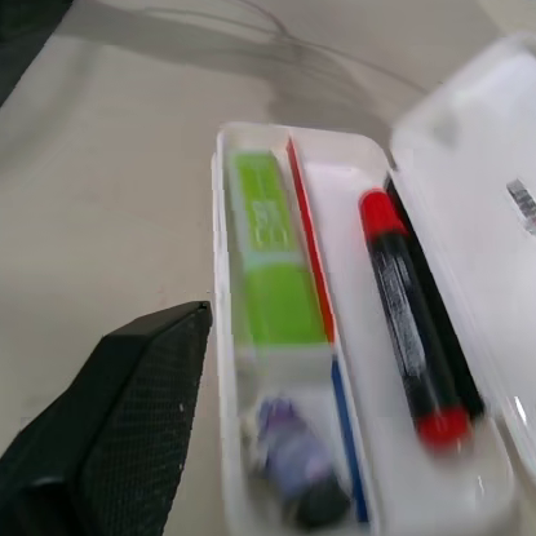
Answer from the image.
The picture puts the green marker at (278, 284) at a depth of twenty centimetres.
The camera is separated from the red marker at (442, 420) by seventeen centimetres.
